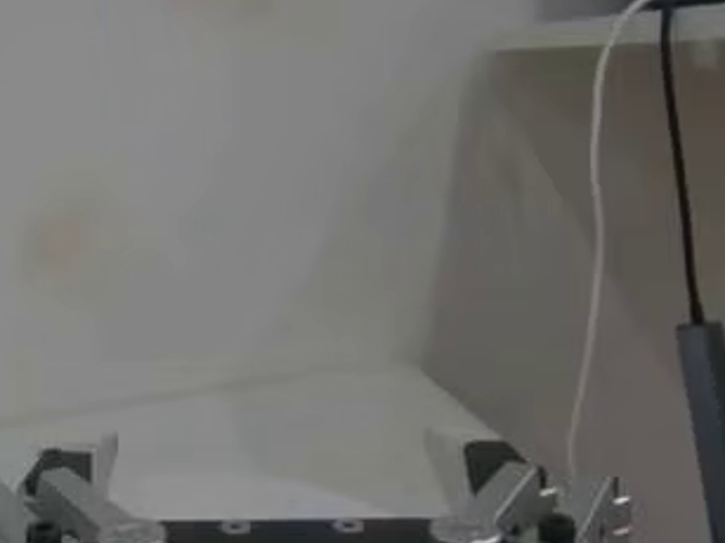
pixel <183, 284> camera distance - 0.60 m.
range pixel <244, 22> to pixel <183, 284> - 0.20 m.
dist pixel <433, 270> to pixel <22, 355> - 0.34 m.
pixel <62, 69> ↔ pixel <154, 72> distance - 0.07 m.
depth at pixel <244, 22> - 0.57 m.
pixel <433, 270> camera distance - 0.67 m.
